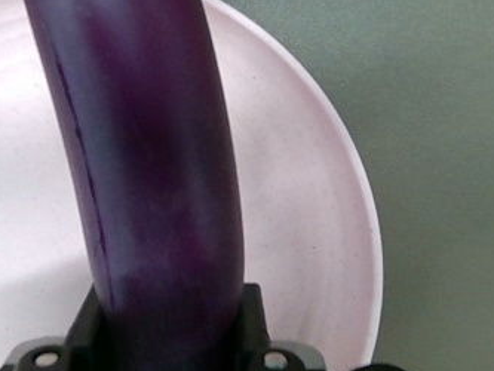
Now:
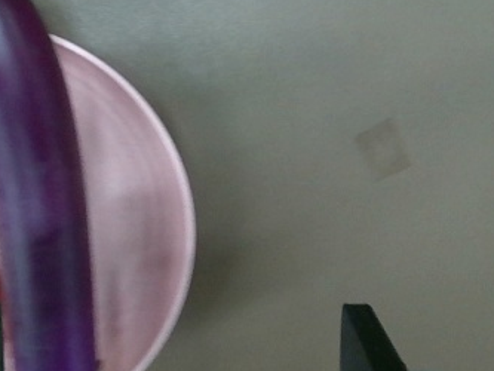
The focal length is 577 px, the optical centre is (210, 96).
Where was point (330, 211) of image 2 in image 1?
out of view
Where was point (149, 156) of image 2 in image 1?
[307, 156]
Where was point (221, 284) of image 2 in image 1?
[406, 343]
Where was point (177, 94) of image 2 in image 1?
[339, 67]
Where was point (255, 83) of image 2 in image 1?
[453, 51]
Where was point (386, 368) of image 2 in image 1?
on the gripper
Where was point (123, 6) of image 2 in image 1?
out of view
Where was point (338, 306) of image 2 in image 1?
out of view
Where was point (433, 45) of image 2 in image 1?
out of view
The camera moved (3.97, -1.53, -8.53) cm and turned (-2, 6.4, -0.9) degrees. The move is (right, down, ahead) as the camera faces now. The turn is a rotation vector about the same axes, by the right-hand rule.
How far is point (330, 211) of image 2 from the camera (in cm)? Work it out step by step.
Same point in image 1: out of view, so can't triangulate
Depth ~ 30.4 cm
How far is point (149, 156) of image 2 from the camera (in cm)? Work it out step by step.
Same point in image 1: (307, 156)
Lens distortion: small
Corrected for the turn = (307, 156) rotated by (2, -6.4, 0.9) degrees = (241, 136)
Shift in x = 241 - 149 = 92 px
Pixels from centre = 241 - 210 = 31 px
Depth = (focal length * move right - pixels from centre * move ahead) / shift = (577 * 3.97 - 31 * (-8.53)) / 92 = (2290.69 - (-264.43)) / 92 = 2555.12 / 92 = 27.8 cm
